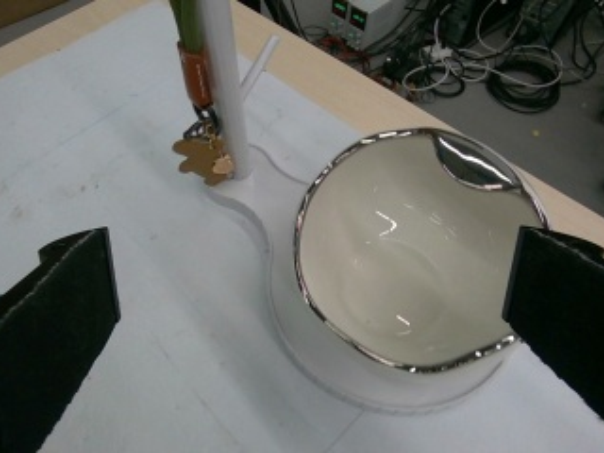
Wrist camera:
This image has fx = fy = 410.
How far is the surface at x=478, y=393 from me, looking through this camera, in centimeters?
26.2 cm from the camera.

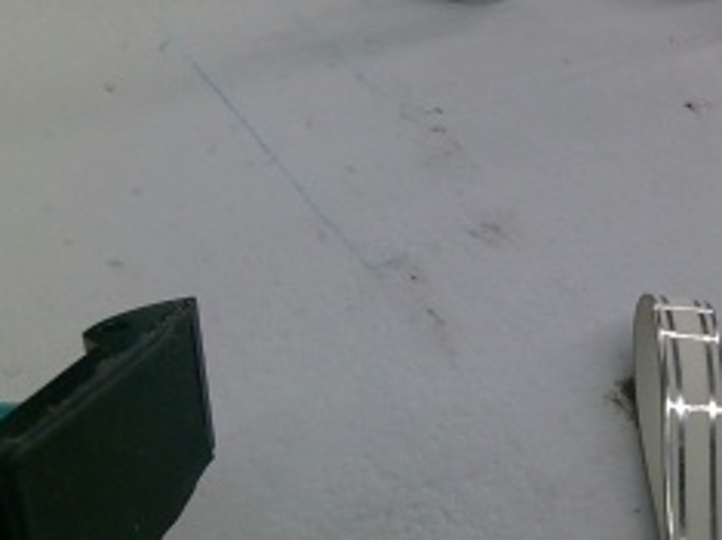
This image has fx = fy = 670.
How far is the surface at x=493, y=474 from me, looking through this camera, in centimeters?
15.9 cm from the camera.

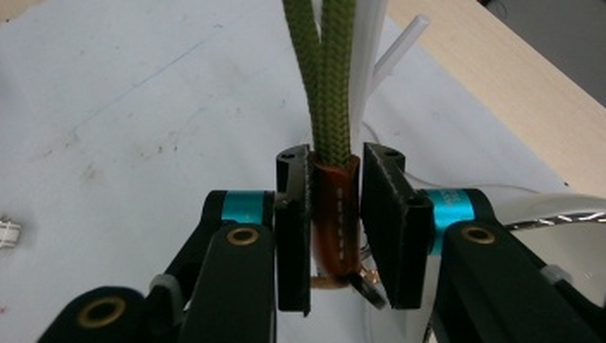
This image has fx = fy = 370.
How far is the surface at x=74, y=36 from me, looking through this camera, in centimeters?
31.7 cm from the camera.

